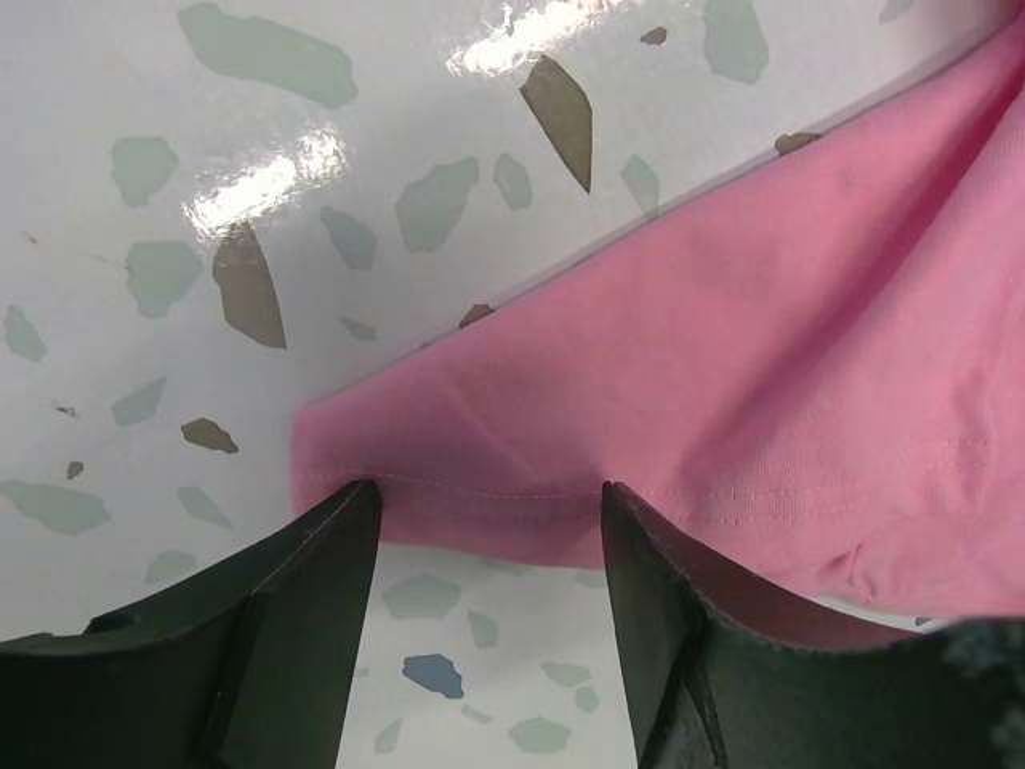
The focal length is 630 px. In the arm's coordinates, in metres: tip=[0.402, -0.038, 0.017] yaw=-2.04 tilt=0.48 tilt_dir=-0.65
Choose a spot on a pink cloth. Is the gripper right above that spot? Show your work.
Pink cloth: at (791, 359)
Spot straight below the gripper: (487, 481)
Gap right in the picture ≈ 0.074 m
Gap up in the picture ≈ 0.029 m
Picture right, in the arm's axes = (cos(yaw), sin(yaw)) = (cos(-2.04), sin(-2.04)) = (-0.452, -0.892)
Picture up, in the arm's axes = (-sin(yaw), cos(yaw)) = (0.892, -0.452)
Move = gap right × picture right + gap up × picture up = 0.074 × (-0.452, -0.892) + 0.029 × (0.892, -0.452) = (-0.008, -0.079) m
Goal = tip + move = (0.402, -0.038) + (-0.008, -0.079) = (0.394, -0.117) m
Distance to move = √((-0.008)² + (-0.079)²) = 0.079 m
Lined up (within 0.02 m)? 0.079 ≥ 0.02, so no
